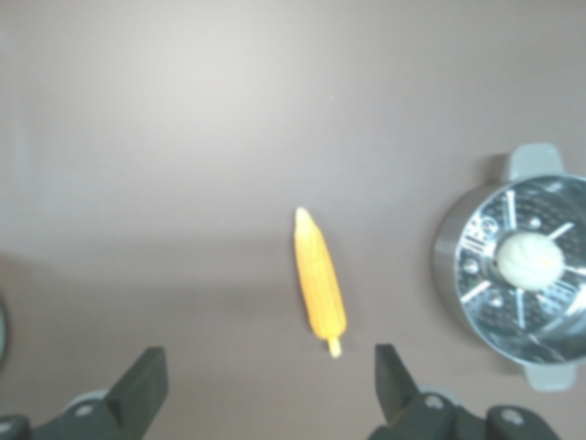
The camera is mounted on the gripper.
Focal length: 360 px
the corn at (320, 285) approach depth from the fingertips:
29.9 centimeters
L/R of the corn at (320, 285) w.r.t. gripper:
Right
